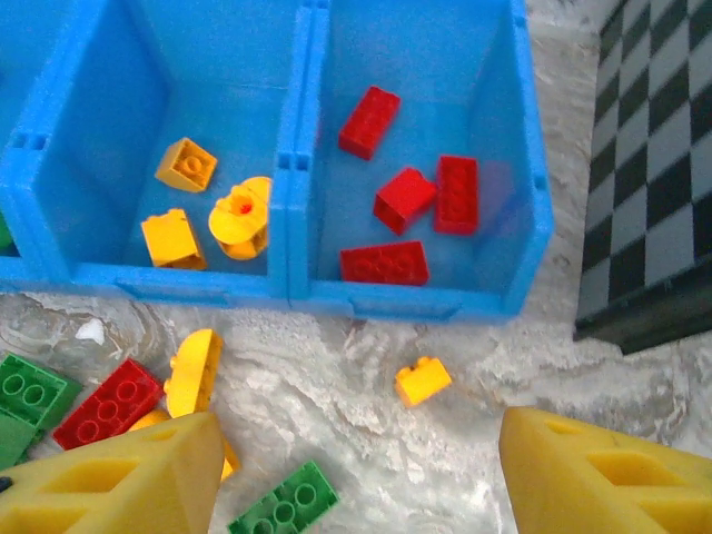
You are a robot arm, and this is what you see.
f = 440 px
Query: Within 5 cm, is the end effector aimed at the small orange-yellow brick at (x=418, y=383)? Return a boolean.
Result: false
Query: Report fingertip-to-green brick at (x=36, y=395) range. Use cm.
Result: The green brick at (x=36, y=395) is 29.6 cm away.
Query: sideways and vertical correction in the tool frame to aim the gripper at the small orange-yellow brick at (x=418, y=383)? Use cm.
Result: It's 4.0 cm right and 12.1 cm down.
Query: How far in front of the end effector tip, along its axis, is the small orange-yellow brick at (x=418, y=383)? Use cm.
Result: 15.9 cm along the approach axis.
